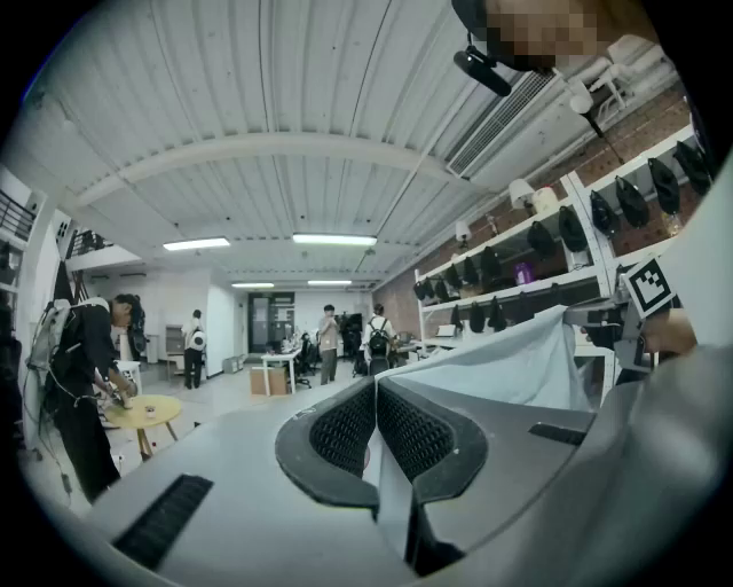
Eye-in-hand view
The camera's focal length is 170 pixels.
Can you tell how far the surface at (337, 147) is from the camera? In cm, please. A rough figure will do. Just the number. 118
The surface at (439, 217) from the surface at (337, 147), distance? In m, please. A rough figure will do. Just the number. 1.97
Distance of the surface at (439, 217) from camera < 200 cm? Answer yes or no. No.
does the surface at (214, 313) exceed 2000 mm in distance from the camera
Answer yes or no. Yes.
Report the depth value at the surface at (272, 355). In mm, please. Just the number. 2826
